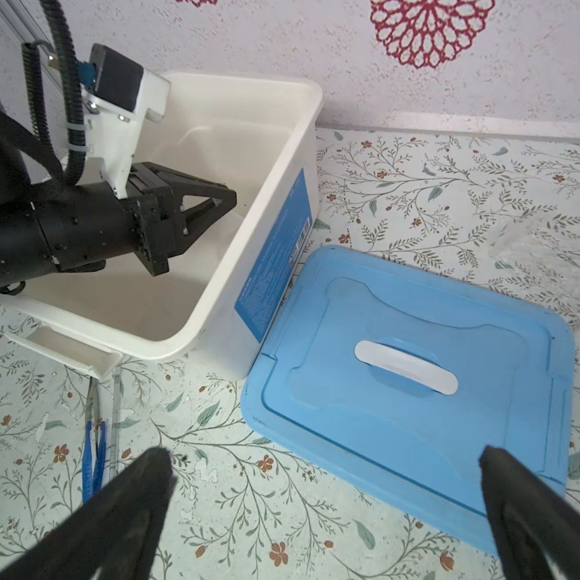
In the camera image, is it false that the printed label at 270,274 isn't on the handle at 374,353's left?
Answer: yes
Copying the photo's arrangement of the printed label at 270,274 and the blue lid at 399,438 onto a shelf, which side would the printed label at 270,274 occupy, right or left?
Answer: left
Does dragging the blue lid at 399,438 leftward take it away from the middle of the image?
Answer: no
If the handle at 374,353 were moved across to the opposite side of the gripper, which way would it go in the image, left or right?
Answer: left
